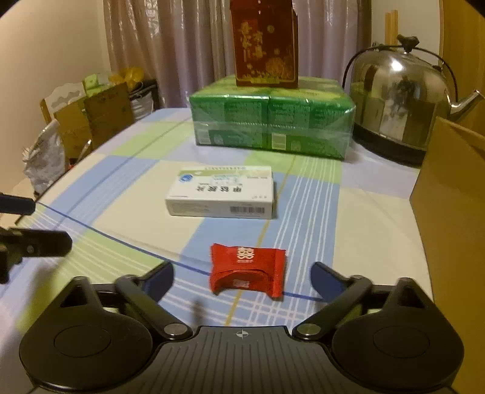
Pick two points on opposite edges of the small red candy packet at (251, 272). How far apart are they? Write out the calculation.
Real span: about 6.2 cm
Endpoints: (211, 269), (285, 275)
Span in the image = sqrt((285 - 211)^2 + (275 - 269)^2) = 74 px
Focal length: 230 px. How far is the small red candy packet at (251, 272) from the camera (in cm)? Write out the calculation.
Depth = focal length * real span / span in the image = 230 * 6.2 / 74 = 19.3 cm
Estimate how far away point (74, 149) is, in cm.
88.4
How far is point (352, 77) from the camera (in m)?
0.351
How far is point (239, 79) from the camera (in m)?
0.350
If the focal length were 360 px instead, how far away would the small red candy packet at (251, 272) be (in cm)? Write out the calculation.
Depth = focal length * real span / span in the image = 360 * 6.2 / 74 = 30.2 cm
